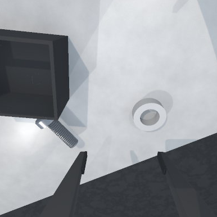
pointing line of jaws within 4 centimetres of the roll of tape seen at column 152, row 121
Reply YES or NO.
NO

How far forward until the jaws are level with the bolt seen at column 58, row 131?
roughly 11.4 centimetres

Up or down relative to the camera picture to get the arm pointing at the bin seen at column 7, row 71?
up

